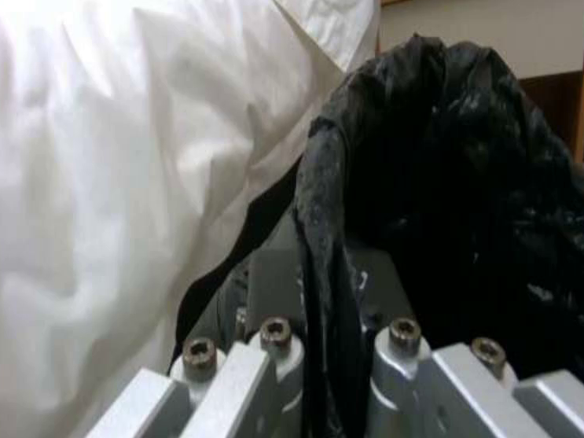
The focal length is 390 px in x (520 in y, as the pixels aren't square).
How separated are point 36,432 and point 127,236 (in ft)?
0.368

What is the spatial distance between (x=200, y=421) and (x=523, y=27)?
868 mm

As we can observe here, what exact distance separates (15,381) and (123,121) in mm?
160

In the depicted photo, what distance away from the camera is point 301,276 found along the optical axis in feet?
0.327

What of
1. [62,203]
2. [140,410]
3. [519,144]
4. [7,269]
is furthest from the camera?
[62,203]

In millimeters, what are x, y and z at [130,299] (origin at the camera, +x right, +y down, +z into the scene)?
(-118, 44, 275)

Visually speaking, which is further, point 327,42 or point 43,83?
point 327,42

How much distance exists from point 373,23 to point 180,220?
441 mm

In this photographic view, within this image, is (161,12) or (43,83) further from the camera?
(161,12)

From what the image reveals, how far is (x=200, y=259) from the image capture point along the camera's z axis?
370 millimetres

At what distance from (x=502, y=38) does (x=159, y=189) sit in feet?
2.382

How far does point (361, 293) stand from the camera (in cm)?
9.3

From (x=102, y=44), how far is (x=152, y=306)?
165 millimetres

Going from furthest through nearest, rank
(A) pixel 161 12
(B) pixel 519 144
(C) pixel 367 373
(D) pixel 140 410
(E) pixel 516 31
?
(E) pixel 516 31 → (A) pixel 161 12 → (B) pixel 519 144 → (C) pixel 367 373 → (D) pixel 140 410

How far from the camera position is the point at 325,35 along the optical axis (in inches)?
22.94

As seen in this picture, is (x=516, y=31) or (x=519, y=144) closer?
(x=519, y=144)

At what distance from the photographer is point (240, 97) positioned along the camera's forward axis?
16.90 inches

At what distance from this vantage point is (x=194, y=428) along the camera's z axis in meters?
0.061

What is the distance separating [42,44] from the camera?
27.6 centimetres

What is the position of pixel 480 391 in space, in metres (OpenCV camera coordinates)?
(0.032, 0.022, 0.065)

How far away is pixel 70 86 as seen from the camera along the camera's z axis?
27.9 cm

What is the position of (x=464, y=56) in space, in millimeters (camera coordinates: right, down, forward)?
(83, -58, 188)

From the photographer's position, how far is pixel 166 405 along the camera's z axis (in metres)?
0.069
